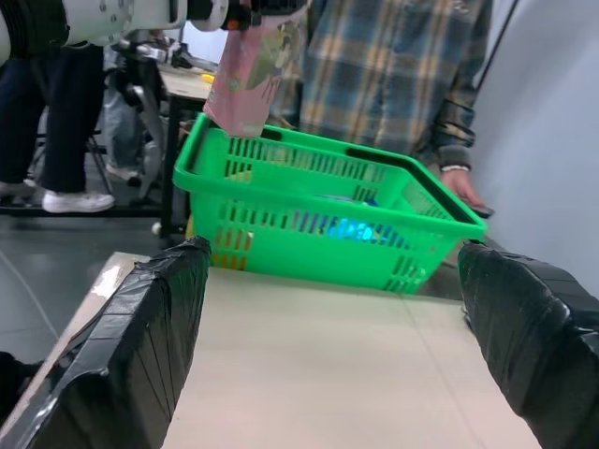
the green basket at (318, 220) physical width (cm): 38.0
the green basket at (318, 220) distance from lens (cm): 47.9
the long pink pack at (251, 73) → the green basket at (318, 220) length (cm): 19.7
